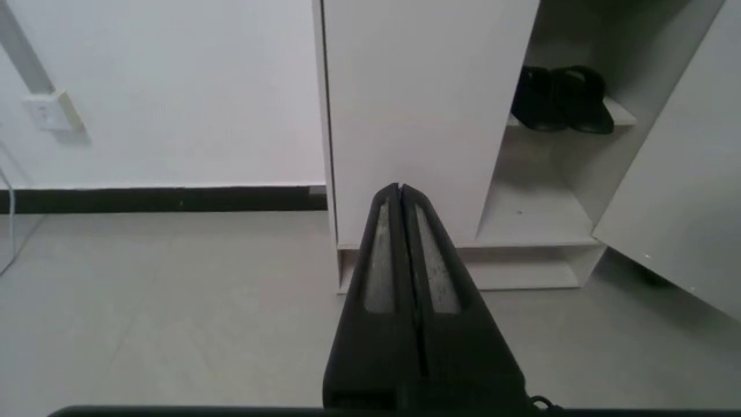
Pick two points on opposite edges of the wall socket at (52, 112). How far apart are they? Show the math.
Physical span ≈ 8.2 cm
Edge pixels: (49, 93), (55, 130)
Apparent span = √((55 − 49)² + (130 − 93)²) = 37 px
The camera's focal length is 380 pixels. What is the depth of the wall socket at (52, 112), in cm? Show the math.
Distance = focal length × physical span / apparent span = 380 × 8.2 / 37 = 84.2 cm
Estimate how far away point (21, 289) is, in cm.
86.8
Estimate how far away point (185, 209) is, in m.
1.025
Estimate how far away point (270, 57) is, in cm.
80.6
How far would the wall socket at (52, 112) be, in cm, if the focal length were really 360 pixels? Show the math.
Distance = focal length × physical span / apparent span = 360 × 8.2 / 37 = 79.8 cm
